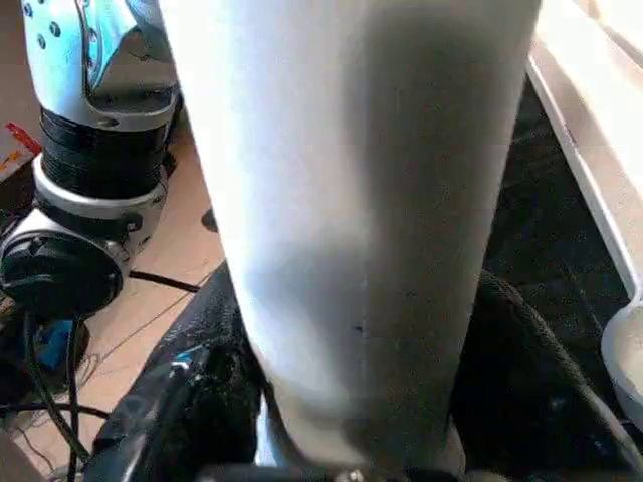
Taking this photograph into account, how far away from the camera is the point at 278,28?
0.04 m

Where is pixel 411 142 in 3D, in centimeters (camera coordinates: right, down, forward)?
(1.0, -1.1, 4.4)

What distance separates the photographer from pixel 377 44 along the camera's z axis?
3.9 centimetres

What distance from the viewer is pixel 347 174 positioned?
47 mm

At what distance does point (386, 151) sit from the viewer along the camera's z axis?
45 millimetres

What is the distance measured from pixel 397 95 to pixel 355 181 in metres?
0.01

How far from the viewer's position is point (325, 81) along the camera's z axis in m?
0.04

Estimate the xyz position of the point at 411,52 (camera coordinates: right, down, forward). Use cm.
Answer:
(0.9, -1.9, 3.9)

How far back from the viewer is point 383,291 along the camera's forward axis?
0.06 meters

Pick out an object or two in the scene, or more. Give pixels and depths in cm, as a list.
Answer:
- leg (351,200): 4.8 cm

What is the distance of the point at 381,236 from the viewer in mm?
51

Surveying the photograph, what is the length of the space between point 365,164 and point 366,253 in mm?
13

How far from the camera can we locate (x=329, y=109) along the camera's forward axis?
1.67 inches
